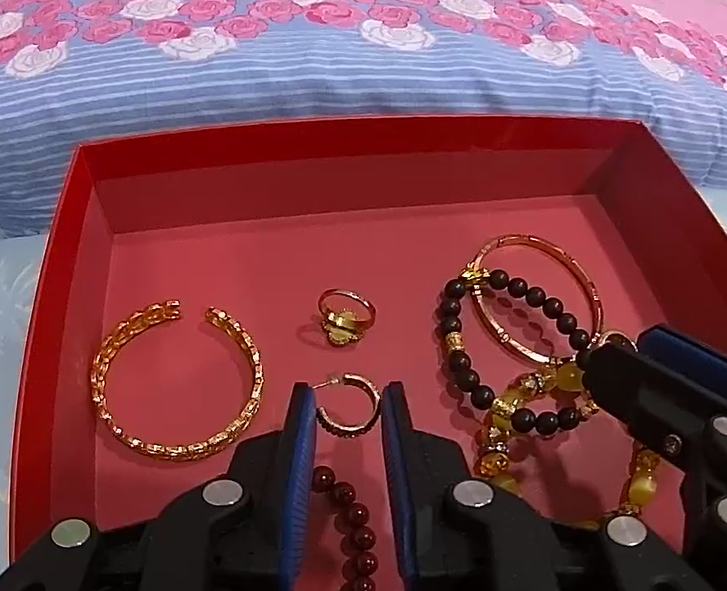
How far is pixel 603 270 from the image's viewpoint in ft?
0.679

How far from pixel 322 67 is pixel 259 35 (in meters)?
0.045

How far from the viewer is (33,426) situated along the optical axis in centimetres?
10.5

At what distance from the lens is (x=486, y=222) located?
214 millimetres

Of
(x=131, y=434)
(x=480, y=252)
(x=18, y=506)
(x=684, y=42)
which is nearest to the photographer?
(x=18, y=506)

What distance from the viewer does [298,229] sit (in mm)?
201

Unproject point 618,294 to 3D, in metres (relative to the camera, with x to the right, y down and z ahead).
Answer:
(0.111, 0.001, 0.200)

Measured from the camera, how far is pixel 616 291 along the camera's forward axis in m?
0.201

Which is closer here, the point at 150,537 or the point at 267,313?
the point at 150,537

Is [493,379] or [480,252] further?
[480,252]

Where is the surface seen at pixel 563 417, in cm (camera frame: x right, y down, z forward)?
(6.5, 4.0, 15.2)

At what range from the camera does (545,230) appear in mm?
216

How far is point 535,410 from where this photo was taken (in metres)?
0.167

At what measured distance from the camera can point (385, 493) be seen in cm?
14.8

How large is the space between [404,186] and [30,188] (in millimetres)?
183

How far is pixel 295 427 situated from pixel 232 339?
0.078 metres

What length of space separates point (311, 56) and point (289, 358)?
0.474 ft

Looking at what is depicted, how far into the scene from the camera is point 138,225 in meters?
0.189

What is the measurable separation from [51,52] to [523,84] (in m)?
0.252

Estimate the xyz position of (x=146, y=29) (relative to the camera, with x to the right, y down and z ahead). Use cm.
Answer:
(-11.6, -14.1, 22.5)

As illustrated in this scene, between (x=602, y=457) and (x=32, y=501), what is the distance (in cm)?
17.7

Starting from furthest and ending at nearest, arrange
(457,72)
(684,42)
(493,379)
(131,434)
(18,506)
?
(684,42)
(457,72)
(493,379)
(131,434)
(18,506)

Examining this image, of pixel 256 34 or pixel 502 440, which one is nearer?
pixel 502 440
